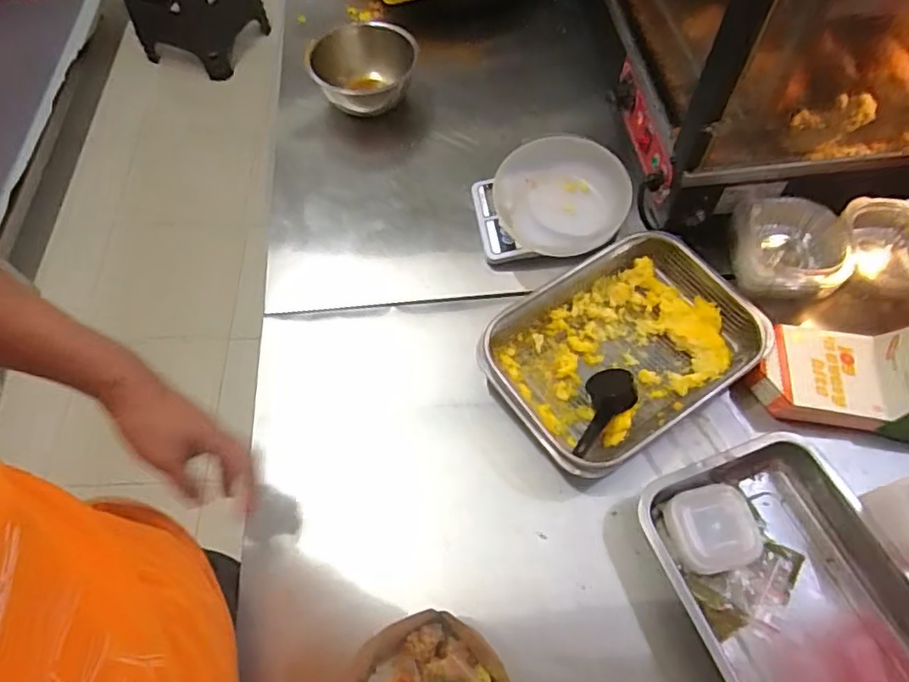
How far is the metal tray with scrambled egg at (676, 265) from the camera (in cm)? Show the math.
Edges: (518, 419), (718, 274)
Actual size ~ 29.5 cm
Apparent size = sqrt((718 - 518)**2 + (419 - 274)**2) = 247 px
Focal length ~ 590 px
Distance = focal length * actual size / apparent size = 590 * 29.5 / 247 = 70.5 cm
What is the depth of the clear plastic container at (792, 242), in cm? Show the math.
Edges: (730, 248), (852, 248)
Actual size ~ 15.3 cm
Apparent size = 852 - 730 = 122 px
Distance = focal length * actual size / apparent size = 590 * 15.3 / 122 = 74.0 cm
